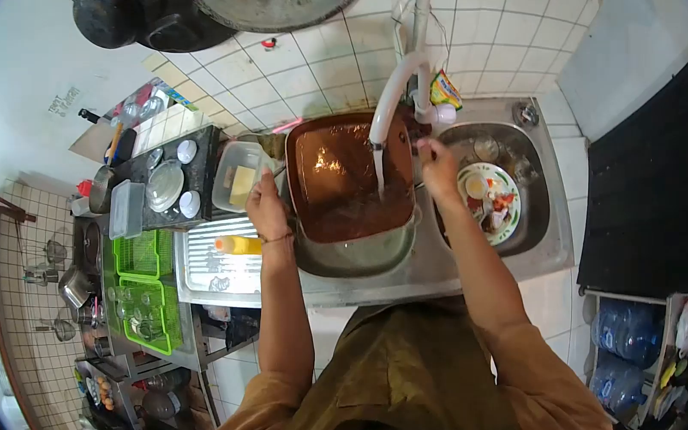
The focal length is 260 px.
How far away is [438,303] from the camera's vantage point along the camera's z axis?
1.836ft

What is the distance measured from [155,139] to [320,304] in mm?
802

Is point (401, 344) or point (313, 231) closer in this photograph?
point (401, 344)

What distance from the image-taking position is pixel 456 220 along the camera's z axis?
0.409 metres

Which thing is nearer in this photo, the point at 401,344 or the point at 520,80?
the point at 401,344

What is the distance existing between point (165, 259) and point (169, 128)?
1.816 feet

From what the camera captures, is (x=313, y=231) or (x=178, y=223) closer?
(x=313, y=231)

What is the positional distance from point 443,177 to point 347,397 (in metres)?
0.371

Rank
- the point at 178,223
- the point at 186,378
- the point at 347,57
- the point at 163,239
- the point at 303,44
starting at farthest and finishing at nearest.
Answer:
the point at 186,378 > the point at 163,239 > the point at 178,223 > the point at 347,57 > the point at 303,44

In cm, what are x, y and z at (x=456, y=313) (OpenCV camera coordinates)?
(24.5, 21.7, 51.0)

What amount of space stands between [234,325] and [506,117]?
1.063 m

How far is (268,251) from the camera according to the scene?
0.386 meters

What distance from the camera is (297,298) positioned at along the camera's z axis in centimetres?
39.0

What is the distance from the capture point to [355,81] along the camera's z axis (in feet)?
1.811

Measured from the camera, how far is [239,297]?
68.6cm

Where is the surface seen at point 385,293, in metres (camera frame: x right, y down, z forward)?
(0.098, 0.186, 0.599)

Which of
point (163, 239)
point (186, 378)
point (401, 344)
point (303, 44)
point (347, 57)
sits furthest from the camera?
point (186, 378)

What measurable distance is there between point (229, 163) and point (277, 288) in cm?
42.4

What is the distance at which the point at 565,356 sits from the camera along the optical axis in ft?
3.146

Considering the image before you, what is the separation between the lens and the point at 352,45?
0.437 meters

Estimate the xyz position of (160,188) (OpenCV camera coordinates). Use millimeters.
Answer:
(-488, -67, 578)

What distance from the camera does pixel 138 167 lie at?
679mm

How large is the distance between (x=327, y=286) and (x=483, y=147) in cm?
59.0
